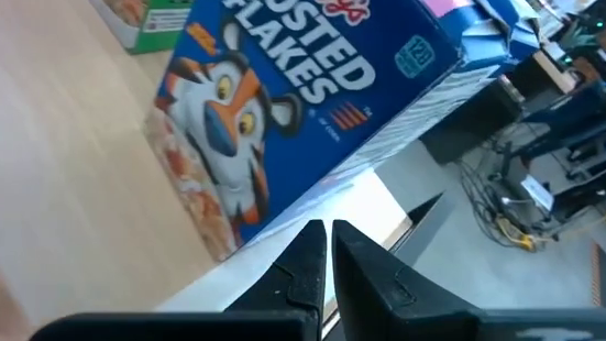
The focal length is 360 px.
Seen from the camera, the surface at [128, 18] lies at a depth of 167 mm.
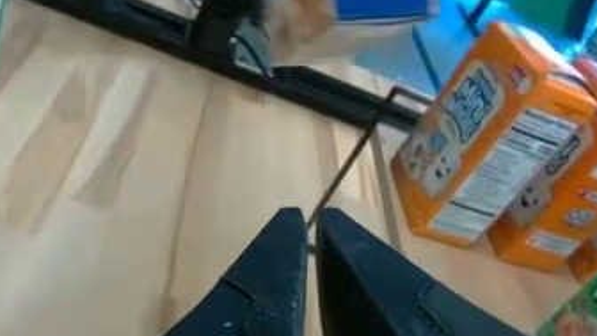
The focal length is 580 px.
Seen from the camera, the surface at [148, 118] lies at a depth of 579 mm.
